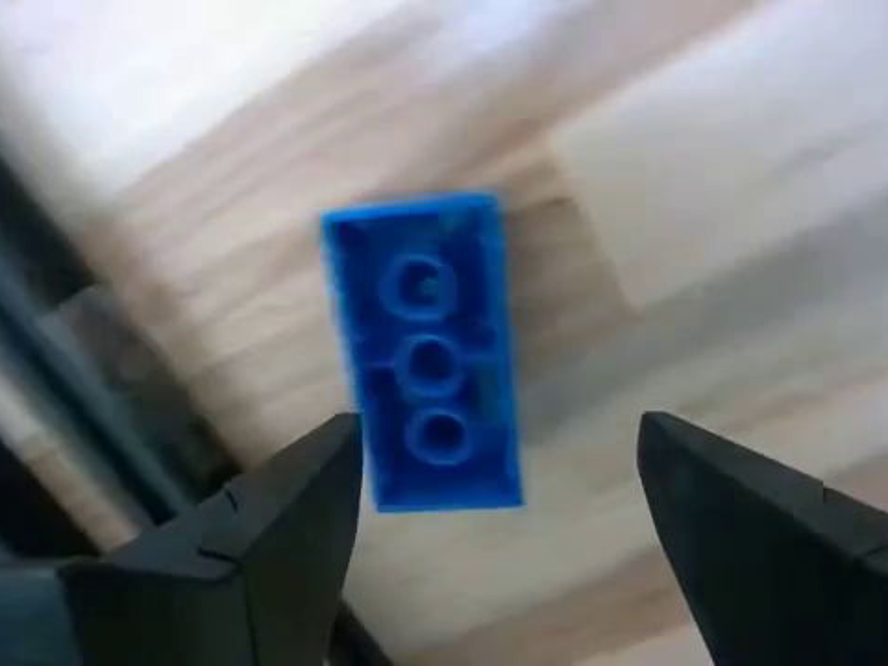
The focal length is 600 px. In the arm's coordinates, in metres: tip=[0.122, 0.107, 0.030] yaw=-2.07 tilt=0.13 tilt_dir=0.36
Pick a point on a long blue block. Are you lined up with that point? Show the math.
Long blue block: at (424, 348)
Going straight down, the gripper lands at: (501, 406)
Error right in the picture ~ -0.016 m
Error up in the picture ~ 0.013 m
Picture right, in the arm's axes = (cos(yaw), sin(yaw)) = (cos(-2.07), sin(-2.07)) = (-0.479, -0.878)
Picture up, in the arm's axes = (-sin(yaw), cos(yaw)) = (0.878, -0.479)
Move = error right * picture right + error up * picture up = -0.016 * (-0.479, -0.878) + 0.013 * (0.878, -0.479) = (0.019, 0.008) m
New position = tip + move = (0.122, 0.107) + (0.019, 0.008) = (0.141, 0.115) m
Length of the move = sqrt(0.019**2 + 0.008**2) = 0.021 m
Lined up (within 0.02 m)? 0.021 >= 0.02, so no
